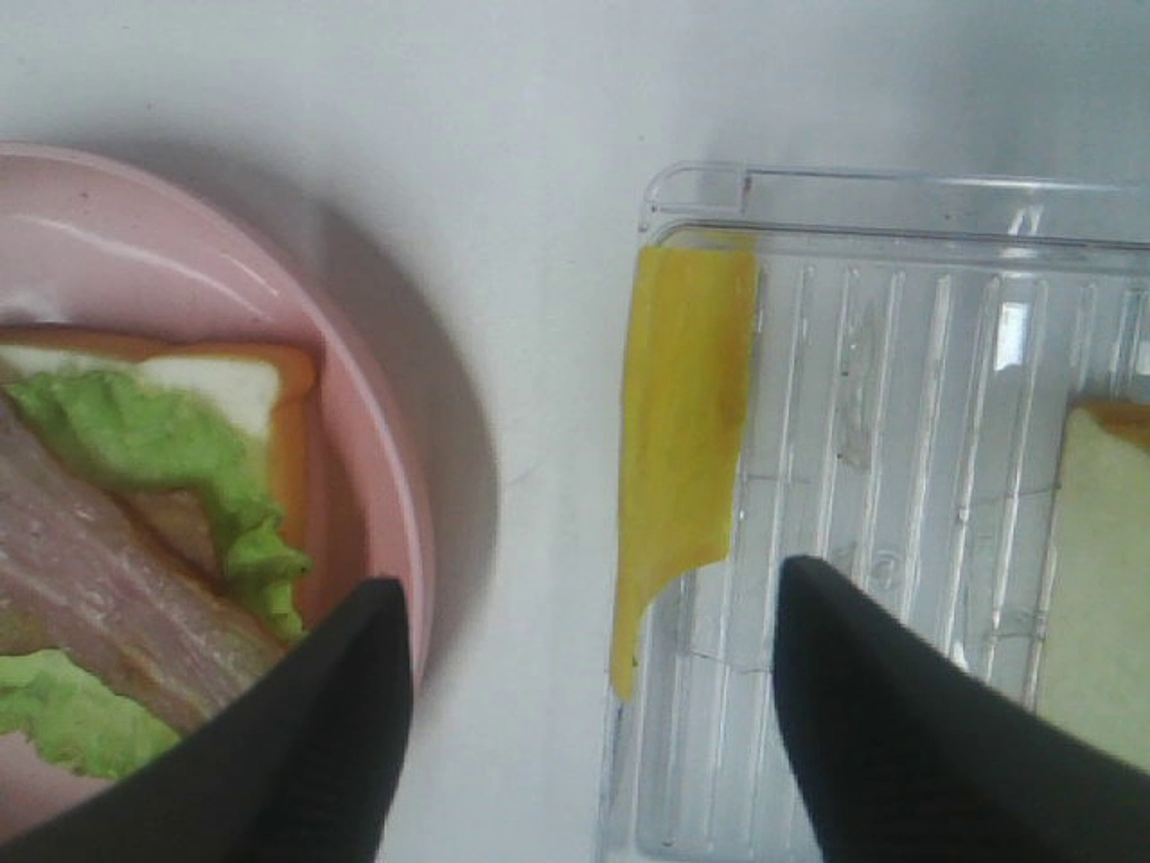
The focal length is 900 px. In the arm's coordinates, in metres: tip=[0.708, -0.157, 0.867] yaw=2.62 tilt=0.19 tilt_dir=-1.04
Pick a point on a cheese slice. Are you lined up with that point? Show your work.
Cheese slice: at (692, 304)
Spot straight below the gripper: (616, 488)
Gap right in the image ≈ 0.013 m
Gap up in the image ≈ 0.032 m
Image right, in the arm's axes = (cos(yaw), sin(yaw)) = (cos(2.62), sin(2.62)) = (-0.867, 0.498)
Image up, in the arm's axes = (-sin(yaw), cos(yaw)) = (-0.498, -0.867)
Move = gap right × image right + gap up × image up = 0.013 × (-0.867, 0.498) + 0.032 × (-0.498, -0.867) = (-0.027, -0.021) m
New position = tip + move = (0.708, -0.157) + (-0.027, -0.021) = (0.681, -0.178) m
Length of the move = √((-0.027)² + (-0.021)²) = 0.034 m
Lined up (within 0.02 m)? 0.034 ≥ 0.02, so no
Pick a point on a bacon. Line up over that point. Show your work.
Bacon: at (90, 588)
Spot straight below the gripper: (616, 488)
Gap right in the image ≈ -0.134 m
Gap up in the image ≈ -0.046 m
Image right, in the arm's axes = (cos(yaw), sin(yaw)) = (cos(2.62), sin(2.62)) = (-0.867, 0.498)
Image up, in the arm's axes = (-sin(yaw), cos(yaw)) = (-0.498, -0.867)
Move = gap right × image right + gap up × image up = -0.134 × (-0.867, 0.498) + (-0.046) × (-0.498, -0.867) = (0.139, -0.027) m
New position = tip + move = (0.708, -0.157) + (0.139, -0.027) = (0.847, -0.184) m
Length of the move = √(0.139² + (-0.027)²) = 0.142 m
Lined up already (within 0.02 m)? 0.142 ≥ 0.02, so no
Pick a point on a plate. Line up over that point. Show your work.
Plate: at (110, 247)
Spot straight below the gripper: (616, 488)
Gap right in the image ≈ -0.142 m
Gap up in the image ≈ 0.036 m
Image right, in the arm's axes = (cos(yaw), sin(yaw)) = (cos(2.62), sin(2.62)) = (-0.867, 0.498)
Image up, in the arm's axes = (-sin(yaw), cos(yaw)) = (-0.498, -0.867)
Move = gap right × image right + gap up × image up = -0.142 × (-0.867, 0.498) + 0.036 × (-0.498, -0.867) = (0.105, -0.102) m
New position = tip + move = (0.708, -0.157) + (0.105, -0.102) = (0.813, -0.259) m
Length of the move = √(0.105² + (-0.102)²) = 0.146 m
Lined up already (within 0.02 m)? 0.146 ≥ 0.02, so no
